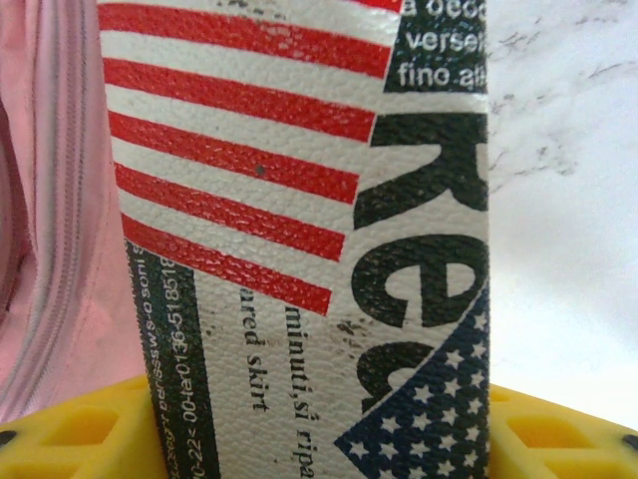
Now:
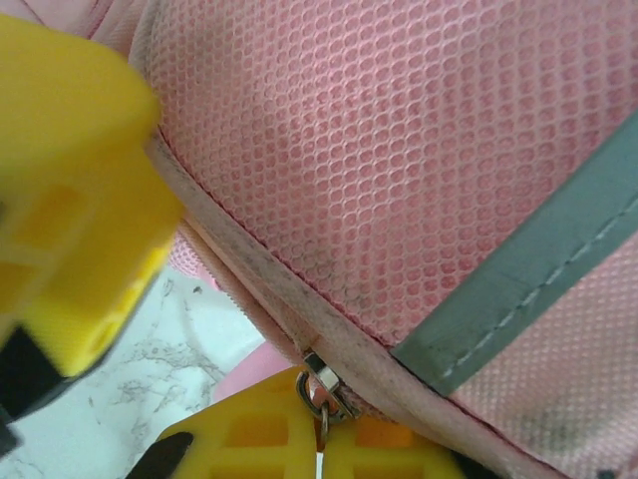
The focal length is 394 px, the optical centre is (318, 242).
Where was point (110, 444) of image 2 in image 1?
out of view
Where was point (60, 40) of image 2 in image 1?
out of view
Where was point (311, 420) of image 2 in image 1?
on the gripper
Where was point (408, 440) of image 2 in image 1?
on the gripper
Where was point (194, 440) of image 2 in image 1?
on the gripper
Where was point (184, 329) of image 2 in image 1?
out of view
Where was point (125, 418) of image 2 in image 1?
out of view
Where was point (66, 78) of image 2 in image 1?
out of view
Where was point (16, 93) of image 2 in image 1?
out of view
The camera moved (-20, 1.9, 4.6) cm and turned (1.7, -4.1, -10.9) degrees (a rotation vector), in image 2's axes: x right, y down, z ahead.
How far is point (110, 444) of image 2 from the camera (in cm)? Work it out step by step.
Same point in image 1: out of view, so can't triangulate
Estimated depth ≈ 28.0 cm
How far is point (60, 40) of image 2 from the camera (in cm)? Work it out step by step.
Same point in image 1: out of view, so can't triangulate
Estimated depth ≈ 5.9 cm
